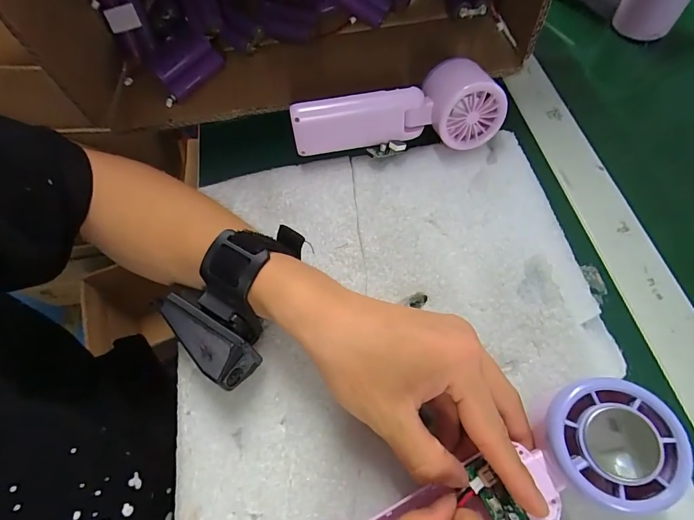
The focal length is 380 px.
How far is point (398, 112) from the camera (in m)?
0.288
